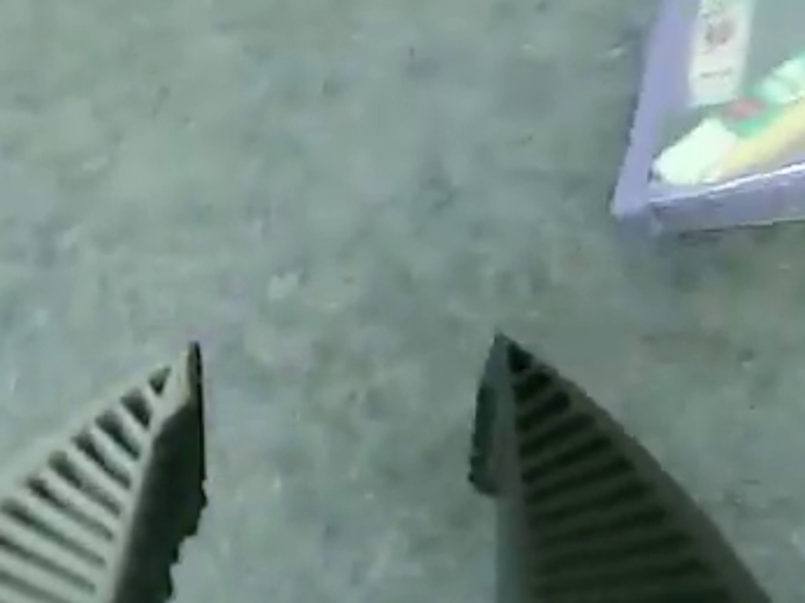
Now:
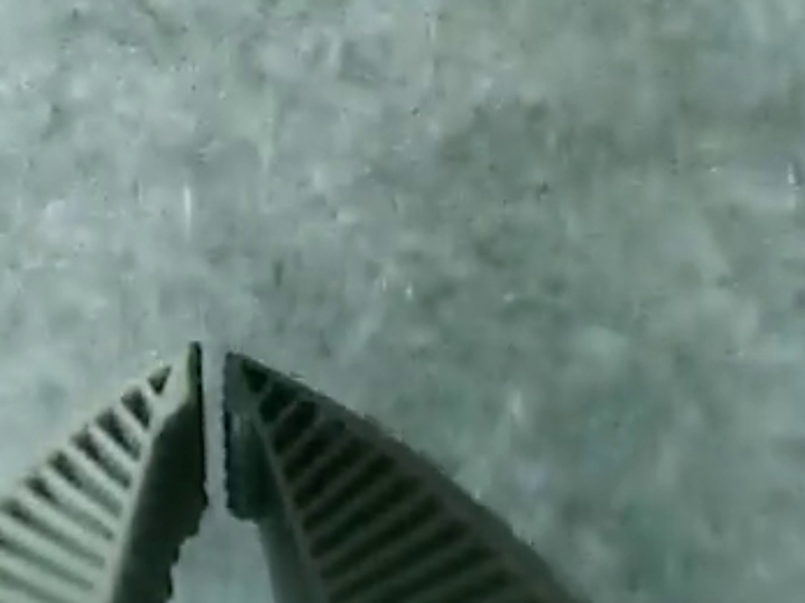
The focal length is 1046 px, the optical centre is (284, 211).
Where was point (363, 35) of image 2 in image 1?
[375, 389]
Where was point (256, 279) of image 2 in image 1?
[315, 537]
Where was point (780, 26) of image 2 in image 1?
[615, 388]
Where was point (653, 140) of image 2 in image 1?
hidden
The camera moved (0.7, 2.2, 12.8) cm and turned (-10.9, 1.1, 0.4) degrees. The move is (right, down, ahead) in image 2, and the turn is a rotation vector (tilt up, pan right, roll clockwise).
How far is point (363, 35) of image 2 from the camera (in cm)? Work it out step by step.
Same point in image 1: (375, 389)
Lens distortion: small
Corrected for the turn = (375, 389) rotated by (10.9, -1.1, -0.4) degrees = (354, 188)
Shift in y = 188 - 35 = 153 px
Pixels from centre = 188 - 211 = -23 px
Depth = (focal length * move down - pixels from centre * move ahead) / shift = (1046 * 2.2 - (-23) * 12.8) / 153 = (2301.2 - (-294.4)) / 153 = 2595.6 / 153 = 17.0 cm
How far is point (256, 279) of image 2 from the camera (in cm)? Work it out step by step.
Same point in image 1: (315, 537)
Lens distortion: small
Corrected for the turn = (315, 537) rotated by (10.9, -1.1, -0.4) degrees = (296, 328)
Shift in y = 328 - 279 = 49 px
Pixels from centre = 328 - 211 = 117 px
Depth = (focal length * move down - pixels from centre * move ahead) / shift = (1046 * 2.2 - 117 * 12.8) / 49 = (2301.2 - 1497.6) / 49 = 803.6 / 49 = 16.4 cm
